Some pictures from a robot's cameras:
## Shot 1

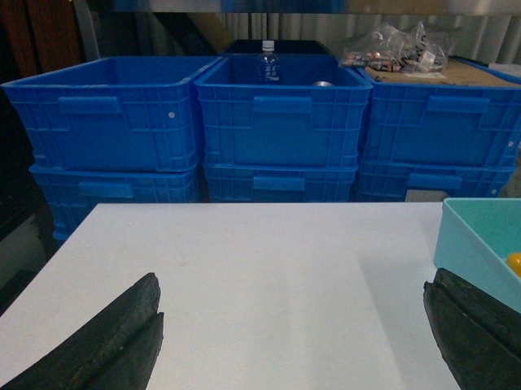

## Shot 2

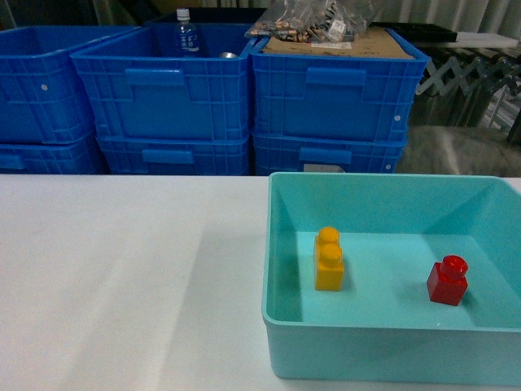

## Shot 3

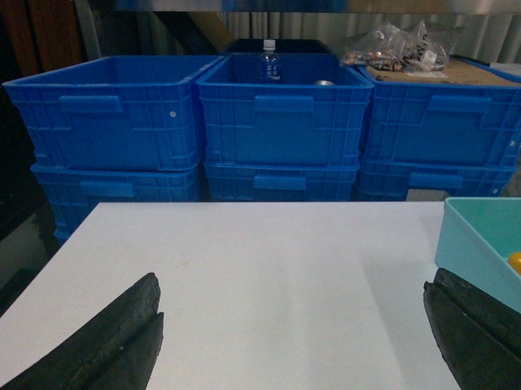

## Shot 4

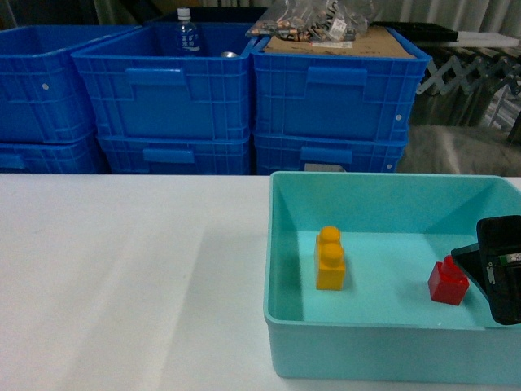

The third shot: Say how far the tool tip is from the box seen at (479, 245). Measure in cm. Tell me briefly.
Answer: roughly 34.3 centimeters
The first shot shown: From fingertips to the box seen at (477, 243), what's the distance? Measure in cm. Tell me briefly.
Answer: Roughly 34.3 centimeters.
